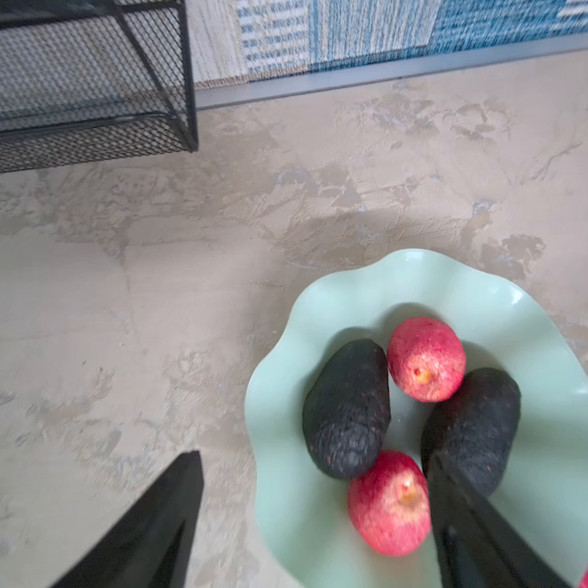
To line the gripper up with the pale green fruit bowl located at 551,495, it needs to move 16.1cm to the right.
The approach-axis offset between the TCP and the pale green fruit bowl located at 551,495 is 7.4cm.
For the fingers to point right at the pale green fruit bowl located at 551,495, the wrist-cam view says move down.
